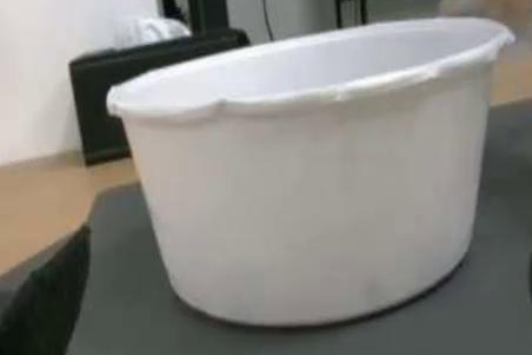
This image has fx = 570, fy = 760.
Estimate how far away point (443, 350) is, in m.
0.263
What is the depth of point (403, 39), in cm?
40.8
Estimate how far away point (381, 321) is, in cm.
29.0
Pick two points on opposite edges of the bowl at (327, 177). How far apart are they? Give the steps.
True size: about 17.8 cm
Opposite edges: (149, 212), (483, 148)
Size in the image = sqrt((483 - 149)^2 + (212 - 148)^2) = 340 px
